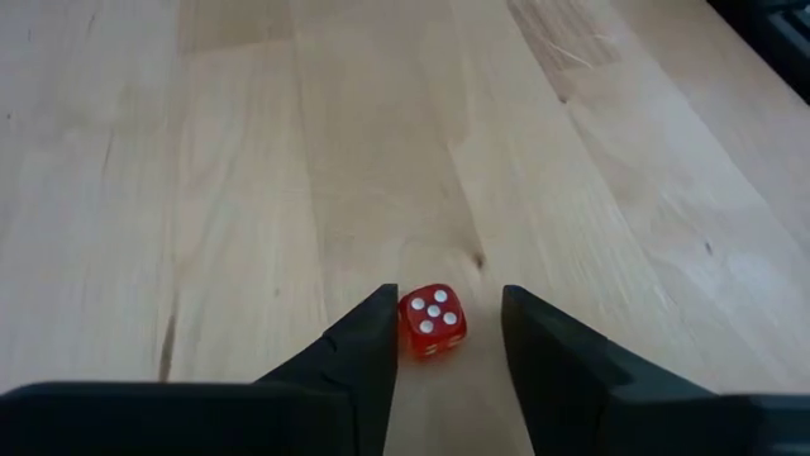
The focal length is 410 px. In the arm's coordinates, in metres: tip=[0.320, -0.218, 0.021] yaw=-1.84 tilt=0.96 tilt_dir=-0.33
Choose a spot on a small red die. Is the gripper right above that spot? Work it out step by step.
Small red die: at (433, 321)
Spot straight below the gripper: (443, 313)
Offset right in the image ≈ -0.004 m
Offset up in the image ≈ -0.002 m
Image right, in the arm's axes = (cos(yaw), sin(yaw)) = (cos(-1.84), sin(-1.84)) = (-0.266, -0.964)
Image up, in the arm's axes = (-sin(yaw), cos(yaw)) = (0.964, -0.266)
Move = offset right × image right + offset up × image up = -0.004 × (-0.266, -0.964) + (-0.002) × (0.964, -0.266) = (-0.001, 0.004) m
Goal = tip + move = (0.320, -0.218) + (-0.001, 0.004) = (0.319, -0.214) m
Length of the move = √((-0.001)² + 0.004²) = 0.004 m
Lined up (within 0.02 m)? 0.004 < 0.02, so yes
